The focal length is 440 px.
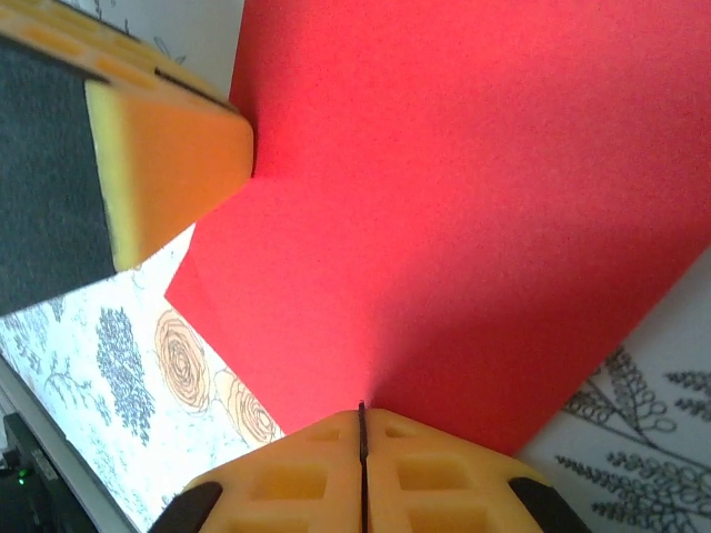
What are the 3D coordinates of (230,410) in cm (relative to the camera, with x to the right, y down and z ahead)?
(-4.0, 4.5, 13.4)

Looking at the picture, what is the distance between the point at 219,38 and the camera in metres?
0.106

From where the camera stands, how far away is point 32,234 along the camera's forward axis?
0.074 metres

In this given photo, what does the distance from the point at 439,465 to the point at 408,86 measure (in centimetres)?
6.4

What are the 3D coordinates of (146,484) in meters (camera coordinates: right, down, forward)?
(-0.098, 0.100, 0.197)

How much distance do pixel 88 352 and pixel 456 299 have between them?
0.213 meters

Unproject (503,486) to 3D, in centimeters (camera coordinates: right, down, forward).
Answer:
(2.1, 3.1, 6.1)

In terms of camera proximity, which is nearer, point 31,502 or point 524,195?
point 524,195

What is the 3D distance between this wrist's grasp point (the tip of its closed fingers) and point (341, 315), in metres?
0.025

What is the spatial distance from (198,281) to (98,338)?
10.7cm

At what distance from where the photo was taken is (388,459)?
0.226ft

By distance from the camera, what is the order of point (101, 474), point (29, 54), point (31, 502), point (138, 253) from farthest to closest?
1. point (31, 502)
2. point (101, 474)
3. point (138, 253)
4. point (29, 54)

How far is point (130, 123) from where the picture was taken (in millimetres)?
70

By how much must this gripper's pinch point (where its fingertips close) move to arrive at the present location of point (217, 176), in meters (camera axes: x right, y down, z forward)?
(-0.032, -0.055, 0.001)

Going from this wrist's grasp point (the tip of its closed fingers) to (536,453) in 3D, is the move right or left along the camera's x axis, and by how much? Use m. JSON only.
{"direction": "right", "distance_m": 0.028}

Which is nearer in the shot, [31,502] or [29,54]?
[29,54]

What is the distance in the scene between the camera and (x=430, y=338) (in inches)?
3.13

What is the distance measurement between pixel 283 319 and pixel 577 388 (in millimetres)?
67

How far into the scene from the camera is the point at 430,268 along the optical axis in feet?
0.254

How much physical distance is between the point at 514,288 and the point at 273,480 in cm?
4.9

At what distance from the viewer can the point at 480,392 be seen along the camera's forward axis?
75 mm

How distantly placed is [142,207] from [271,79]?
40 mm

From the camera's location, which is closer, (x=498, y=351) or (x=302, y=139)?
(x=498, y=351)

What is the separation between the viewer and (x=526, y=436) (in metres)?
0.071

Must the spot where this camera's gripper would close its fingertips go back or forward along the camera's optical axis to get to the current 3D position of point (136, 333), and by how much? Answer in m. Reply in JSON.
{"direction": "forward", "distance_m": 0.080}

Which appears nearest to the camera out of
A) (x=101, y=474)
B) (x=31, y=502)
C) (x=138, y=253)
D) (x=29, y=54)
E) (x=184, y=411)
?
(x=29, y=54)

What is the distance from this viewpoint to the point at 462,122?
69 mm
